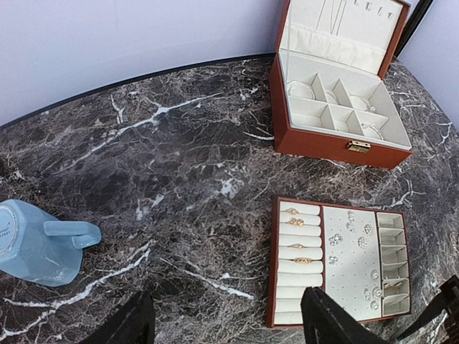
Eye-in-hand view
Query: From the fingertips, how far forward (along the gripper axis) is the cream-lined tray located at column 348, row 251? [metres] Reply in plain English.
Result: Along where the gripper points, the separation between its tips and the cream-lined tray located at column 348, row 251 is 0.145 metres.
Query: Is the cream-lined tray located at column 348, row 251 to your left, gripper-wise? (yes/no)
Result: no
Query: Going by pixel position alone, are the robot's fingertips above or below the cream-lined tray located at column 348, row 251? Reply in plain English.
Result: In the photo, the robot's fingertips are below the cream-lined tray located at column 348, row 251.
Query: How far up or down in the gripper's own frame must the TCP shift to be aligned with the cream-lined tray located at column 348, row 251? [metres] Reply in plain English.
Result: For the arm to point straight at the cream-lined tray located at column 348, row 251, its up/down shift in the gripper frame is 0.111 metres down.
